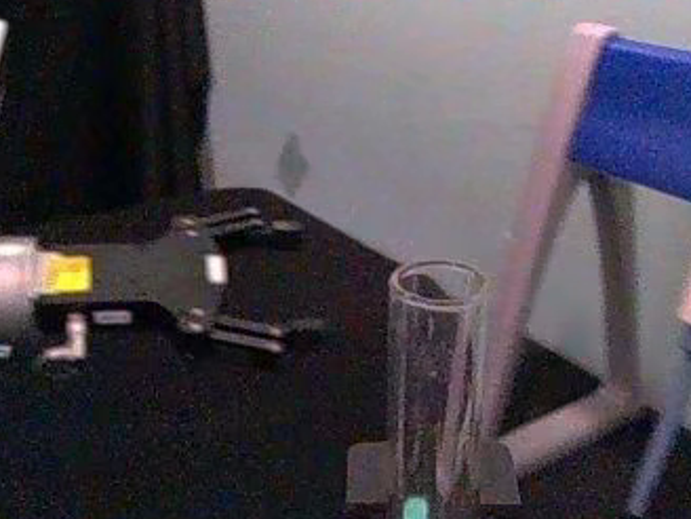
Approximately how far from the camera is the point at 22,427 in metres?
0.564

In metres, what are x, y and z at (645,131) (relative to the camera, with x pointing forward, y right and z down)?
(0.401, 0.149, -0.063)

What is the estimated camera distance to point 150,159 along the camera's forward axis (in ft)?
3.578

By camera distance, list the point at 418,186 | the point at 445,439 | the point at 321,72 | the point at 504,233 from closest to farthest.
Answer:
the point at 445,439 → the point at 504,233 → the point at 418,186 → the point at 321,72

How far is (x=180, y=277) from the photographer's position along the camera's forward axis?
462mm

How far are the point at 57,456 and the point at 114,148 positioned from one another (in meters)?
0.631

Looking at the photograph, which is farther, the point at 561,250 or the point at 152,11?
the point at 152,11

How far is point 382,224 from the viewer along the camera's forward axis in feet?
2.710

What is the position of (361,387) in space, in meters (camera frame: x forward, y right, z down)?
(0.611, 0.012, 0.092)

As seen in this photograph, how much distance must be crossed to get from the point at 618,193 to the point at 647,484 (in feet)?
0.565

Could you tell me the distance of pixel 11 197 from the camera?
3.402 ft

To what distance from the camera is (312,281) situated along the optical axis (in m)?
0.771

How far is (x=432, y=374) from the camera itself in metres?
0.133

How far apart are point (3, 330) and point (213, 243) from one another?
12.0cm

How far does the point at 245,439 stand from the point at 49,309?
0.562 ft

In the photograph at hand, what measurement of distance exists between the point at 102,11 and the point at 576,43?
2.475 ft

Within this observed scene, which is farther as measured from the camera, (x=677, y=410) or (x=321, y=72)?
(x=321, y=72)

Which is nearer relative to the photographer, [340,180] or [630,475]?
[630,475]

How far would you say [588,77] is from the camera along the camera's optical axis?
0.425m

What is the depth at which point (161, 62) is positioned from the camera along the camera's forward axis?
1.044 m

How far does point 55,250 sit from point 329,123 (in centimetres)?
44.9

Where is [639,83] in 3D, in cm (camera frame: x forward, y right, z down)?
(40.5, 14.8, -8.9)

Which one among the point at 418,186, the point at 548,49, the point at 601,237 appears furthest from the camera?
the point at 418,186
